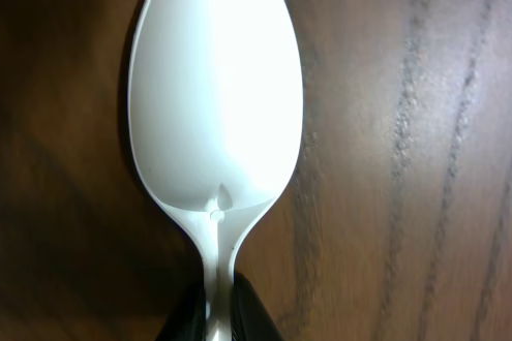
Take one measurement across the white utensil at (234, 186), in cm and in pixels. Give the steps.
Real size ≈ 3.2 cm
Edges: (145, 186), (284, 186)
Size in pixels = 284 − 145 = 139 px
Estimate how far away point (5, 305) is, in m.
0.099
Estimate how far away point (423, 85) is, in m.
0.070
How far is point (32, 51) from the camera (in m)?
0.069
